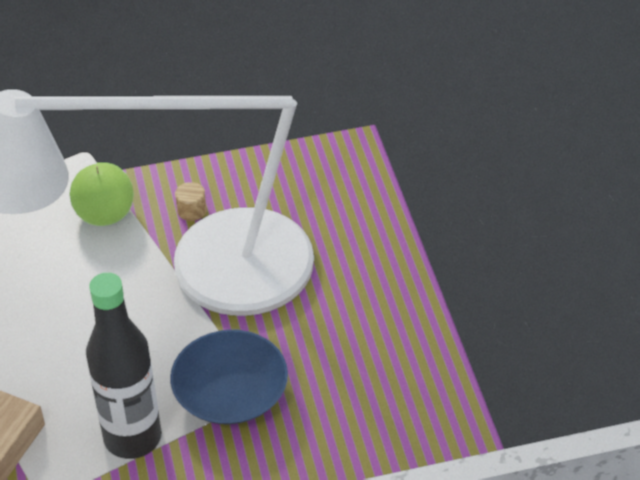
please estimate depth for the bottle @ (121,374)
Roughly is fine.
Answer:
About 5 ft.
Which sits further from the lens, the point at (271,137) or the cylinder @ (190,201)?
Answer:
The point at (271,137).
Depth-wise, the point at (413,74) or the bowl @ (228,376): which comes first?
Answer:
The bowl @ (228,376).
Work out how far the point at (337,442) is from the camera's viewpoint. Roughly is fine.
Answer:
About 5 ft.
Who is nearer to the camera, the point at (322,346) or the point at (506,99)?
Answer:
The point at (322,346).
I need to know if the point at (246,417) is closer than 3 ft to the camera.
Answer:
No.
